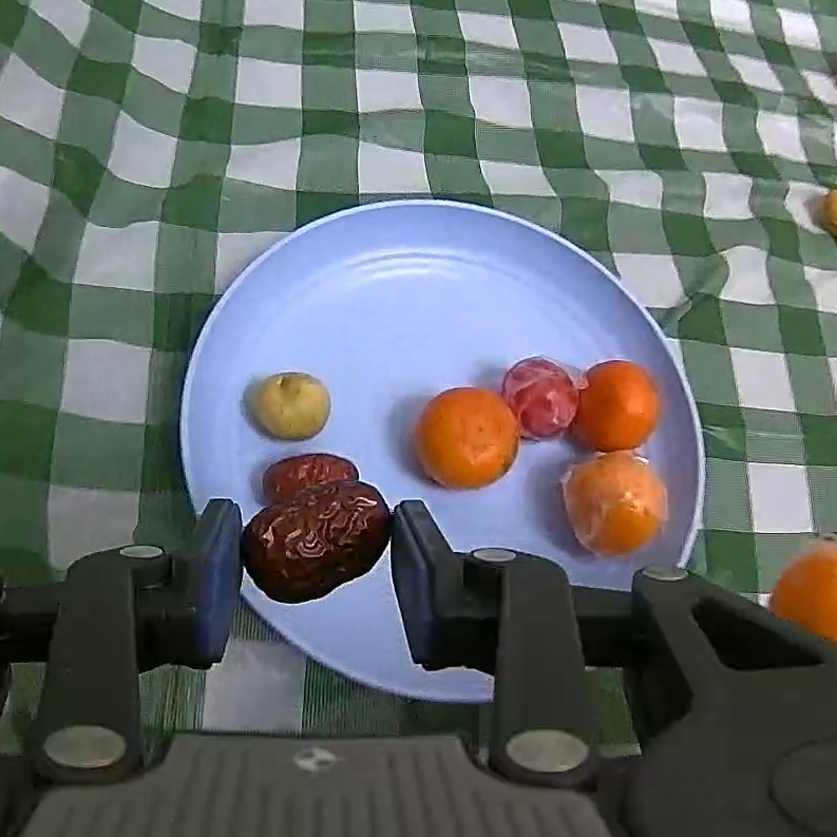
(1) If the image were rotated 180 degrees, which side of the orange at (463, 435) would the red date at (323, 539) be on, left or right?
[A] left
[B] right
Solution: [B]
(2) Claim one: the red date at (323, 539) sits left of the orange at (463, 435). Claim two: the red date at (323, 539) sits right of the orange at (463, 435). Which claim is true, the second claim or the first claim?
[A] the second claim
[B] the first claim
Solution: [B]
